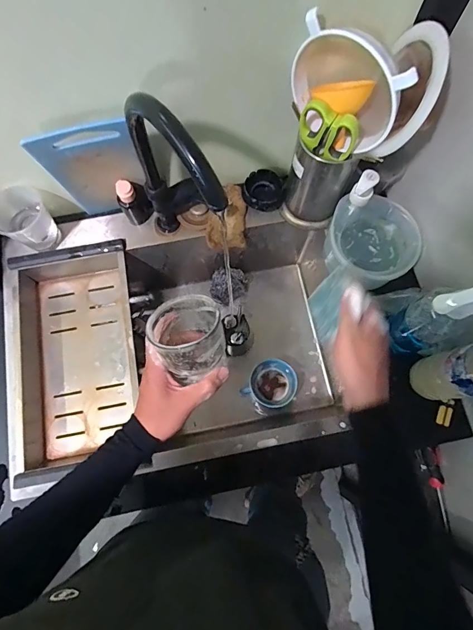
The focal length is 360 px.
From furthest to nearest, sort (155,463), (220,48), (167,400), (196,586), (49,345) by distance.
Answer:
1. (49,345)
2. (155,463)
3. (220,48)
4. (167,400)
5. (196,586)

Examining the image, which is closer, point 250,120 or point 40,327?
point 250,120

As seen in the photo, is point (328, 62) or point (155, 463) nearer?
point (328, 62)

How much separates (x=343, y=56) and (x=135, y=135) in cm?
28.6

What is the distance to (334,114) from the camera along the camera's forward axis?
1.478 feet

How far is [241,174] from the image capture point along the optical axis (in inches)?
25.74

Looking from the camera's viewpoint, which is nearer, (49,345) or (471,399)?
(471,399)

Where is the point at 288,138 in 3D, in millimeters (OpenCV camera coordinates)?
(87, -294, 606)

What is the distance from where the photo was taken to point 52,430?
0.621 metres

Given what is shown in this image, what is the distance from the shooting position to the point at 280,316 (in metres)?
0.824

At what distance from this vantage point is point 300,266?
2.770ft

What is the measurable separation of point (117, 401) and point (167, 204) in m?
0.347

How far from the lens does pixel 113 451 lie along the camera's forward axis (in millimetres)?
419

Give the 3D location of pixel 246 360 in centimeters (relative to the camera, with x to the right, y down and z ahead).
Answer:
(2.2, 10.3, 81.5)

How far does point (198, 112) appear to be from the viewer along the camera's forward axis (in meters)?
0.525

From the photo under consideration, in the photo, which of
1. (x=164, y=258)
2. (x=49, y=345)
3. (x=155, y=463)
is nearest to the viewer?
(x=155, y=463)

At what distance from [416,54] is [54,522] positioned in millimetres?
682

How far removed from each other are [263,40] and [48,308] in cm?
56.3

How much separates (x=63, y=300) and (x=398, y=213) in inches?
24.13

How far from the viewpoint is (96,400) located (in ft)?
2.086

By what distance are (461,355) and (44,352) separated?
26.08 inches

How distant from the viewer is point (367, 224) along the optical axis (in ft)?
2.001

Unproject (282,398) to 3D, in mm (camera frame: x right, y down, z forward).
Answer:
(97, 176, 768)
